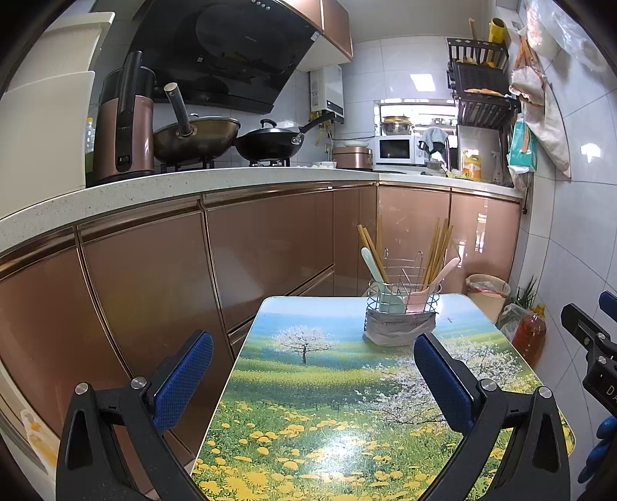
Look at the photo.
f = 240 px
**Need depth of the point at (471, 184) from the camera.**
approx. 1036 mm

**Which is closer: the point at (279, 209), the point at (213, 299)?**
the point at (213, 299)

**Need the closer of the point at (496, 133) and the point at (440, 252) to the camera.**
the point at (440, 252)

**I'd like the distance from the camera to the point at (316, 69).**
approx. 1322 mm

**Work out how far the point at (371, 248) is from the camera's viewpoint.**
approx. 434 mm

